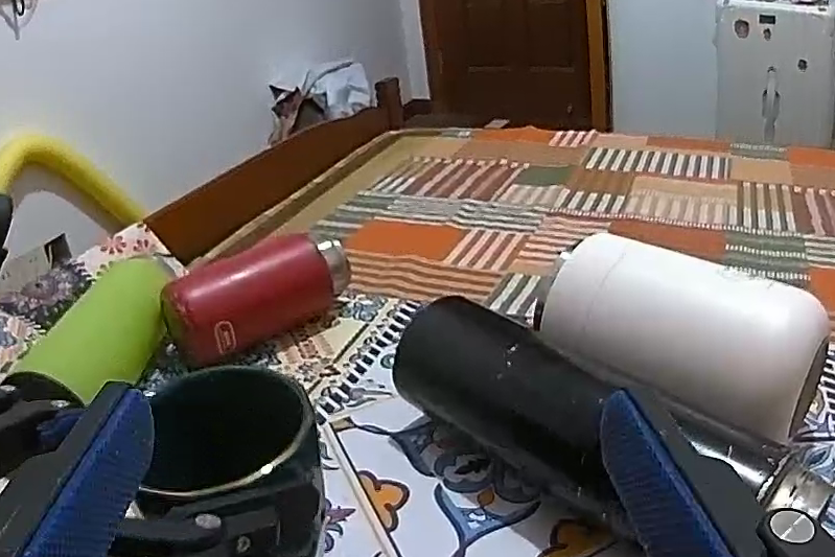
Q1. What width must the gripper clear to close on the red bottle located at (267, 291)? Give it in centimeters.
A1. roughly 6.0 cm

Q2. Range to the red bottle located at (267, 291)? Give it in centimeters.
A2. roughly 41.9 cm

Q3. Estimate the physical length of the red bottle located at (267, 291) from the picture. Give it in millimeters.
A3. roughly 131 mm

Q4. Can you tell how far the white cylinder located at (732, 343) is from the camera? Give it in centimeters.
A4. roughly 23.9 cm

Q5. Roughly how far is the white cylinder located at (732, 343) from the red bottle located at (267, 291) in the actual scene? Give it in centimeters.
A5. roughly 28.4 cm

